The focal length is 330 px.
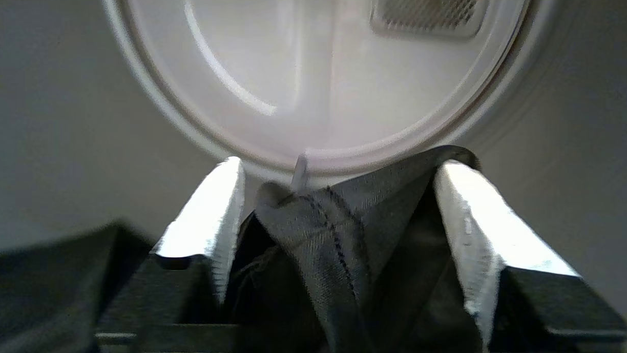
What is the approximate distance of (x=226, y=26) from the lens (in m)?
0.572

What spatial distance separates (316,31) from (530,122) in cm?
36.2

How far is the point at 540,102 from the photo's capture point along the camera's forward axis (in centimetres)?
48.6

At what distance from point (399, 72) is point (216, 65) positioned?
0.319 meters

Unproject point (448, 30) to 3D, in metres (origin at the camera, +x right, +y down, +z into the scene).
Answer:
(0.208, -0.223, 0.514)

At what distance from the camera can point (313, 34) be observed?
1.832 ft

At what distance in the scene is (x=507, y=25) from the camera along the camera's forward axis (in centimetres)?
48.2

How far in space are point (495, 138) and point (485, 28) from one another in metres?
0.166

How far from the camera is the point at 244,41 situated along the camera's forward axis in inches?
22.87

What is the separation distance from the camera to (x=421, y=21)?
1.690 feet

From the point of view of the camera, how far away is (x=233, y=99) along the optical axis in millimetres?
615

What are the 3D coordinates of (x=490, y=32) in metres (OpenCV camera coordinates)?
(0.262, -0.213, 0.495)

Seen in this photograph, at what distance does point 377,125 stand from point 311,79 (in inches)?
5.49

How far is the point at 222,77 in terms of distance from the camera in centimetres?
60.8

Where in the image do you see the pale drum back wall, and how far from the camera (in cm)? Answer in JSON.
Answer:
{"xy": [315, 69], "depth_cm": 58.0}
